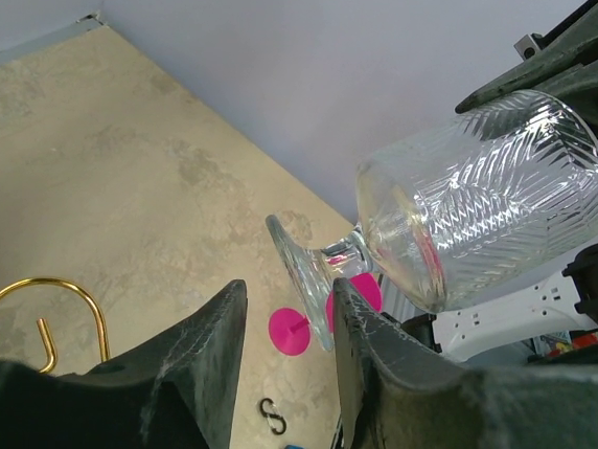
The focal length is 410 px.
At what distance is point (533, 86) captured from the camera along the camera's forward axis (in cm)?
16.7

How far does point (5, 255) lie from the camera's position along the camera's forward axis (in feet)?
1.562

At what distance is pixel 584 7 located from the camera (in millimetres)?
202

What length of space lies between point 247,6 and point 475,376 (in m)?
0.758

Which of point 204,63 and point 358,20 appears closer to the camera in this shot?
point 358,20

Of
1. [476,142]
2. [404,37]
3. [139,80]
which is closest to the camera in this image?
[476,142]

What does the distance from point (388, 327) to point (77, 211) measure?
552 mm

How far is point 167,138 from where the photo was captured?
0.696 m

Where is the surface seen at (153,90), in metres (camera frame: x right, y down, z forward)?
(-0.263, -0.242, 0.734)

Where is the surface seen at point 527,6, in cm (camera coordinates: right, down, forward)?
(31.5, -30.0, 54.0)

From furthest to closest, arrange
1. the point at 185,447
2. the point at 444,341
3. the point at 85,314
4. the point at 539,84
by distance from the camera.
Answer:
1. the point at 444,341
2. the point at 85,314
3. the point at 539,84
4. the point at 185,447

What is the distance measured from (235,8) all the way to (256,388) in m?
0.610

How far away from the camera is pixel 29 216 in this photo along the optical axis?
1.680ft

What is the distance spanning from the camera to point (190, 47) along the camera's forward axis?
2.504 feet

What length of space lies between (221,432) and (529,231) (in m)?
0.114

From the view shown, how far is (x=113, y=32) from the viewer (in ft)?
2.465

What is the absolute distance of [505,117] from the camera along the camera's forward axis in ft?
0.474

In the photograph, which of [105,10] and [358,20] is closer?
[358,20]

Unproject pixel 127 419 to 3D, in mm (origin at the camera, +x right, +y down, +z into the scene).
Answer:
(-20, 23, 49)

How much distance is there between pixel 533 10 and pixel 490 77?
4.08 inches

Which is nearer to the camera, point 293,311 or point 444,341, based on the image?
point 444,341

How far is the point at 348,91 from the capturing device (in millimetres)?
712

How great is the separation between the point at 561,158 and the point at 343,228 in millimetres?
699
